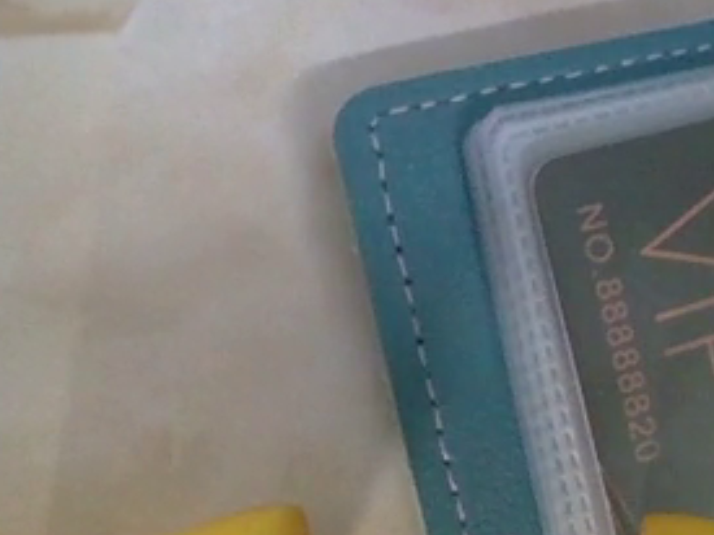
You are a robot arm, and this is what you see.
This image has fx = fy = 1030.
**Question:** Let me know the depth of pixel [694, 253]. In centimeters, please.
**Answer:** Estimated at 9.7 centimeters.

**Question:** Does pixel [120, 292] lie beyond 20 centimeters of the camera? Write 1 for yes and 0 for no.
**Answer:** 0

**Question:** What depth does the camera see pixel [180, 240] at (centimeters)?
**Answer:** Approximately 9.8 centimeters.

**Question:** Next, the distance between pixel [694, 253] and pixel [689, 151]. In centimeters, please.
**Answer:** Just about 1.0 centimeters.

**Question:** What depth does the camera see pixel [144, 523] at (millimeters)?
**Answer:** The depth is 96 millimeters.

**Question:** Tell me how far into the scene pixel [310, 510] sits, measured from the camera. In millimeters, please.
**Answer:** 99 millimeters, roughly.

